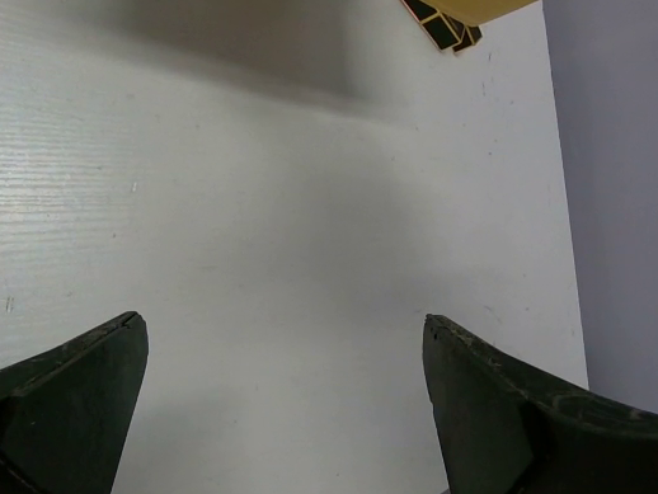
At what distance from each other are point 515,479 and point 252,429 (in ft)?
0.76

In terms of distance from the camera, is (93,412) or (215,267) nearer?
(93,412)

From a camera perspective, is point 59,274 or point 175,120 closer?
point 59,274

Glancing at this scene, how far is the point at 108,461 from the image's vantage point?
0.12 m

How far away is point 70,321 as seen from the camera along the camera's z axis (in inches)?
8.96

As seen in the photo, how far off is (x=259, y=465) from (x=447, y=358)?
0.692 ft

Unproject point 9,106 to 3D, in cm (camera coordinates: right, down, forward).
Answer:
(-14.5, -6.4, 22.0)

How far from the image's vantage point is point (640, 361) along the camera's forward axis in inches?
26.34

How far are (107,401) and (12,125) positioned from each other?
0.17 metres

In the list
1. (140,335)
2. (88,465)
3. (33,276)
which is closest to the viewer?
(88,465)

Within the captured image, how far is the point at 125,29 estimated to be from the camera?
0.863 feet

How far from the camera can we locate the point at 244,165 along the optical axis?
1.013 feet

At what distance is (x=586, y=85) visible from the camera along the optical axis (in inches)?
27.54

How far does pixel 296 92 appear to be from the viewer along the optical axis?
347mm

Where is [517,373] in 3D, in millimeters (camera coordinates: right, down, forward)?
(36, 24, 97)

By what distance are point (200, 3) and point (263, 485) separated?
0.960 ft

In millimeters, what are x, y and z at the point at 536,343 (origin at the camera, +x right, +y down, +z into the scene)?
(232, 109, 566)

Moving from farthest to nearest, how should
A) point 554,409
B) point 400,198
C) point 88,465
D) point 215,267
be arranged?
point 400,198
point 215,267
point 88,465
point 554,409

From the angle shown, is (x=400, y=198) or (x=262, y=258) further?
(x=400, y=198)

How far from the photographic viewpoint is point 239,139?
1.012 feet

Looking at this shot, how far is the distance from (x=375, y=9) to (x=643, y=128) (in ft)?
1.42

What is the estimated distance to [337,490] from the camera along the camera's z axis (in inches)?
13.16

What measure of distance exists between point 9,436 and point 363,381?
1.002 ft
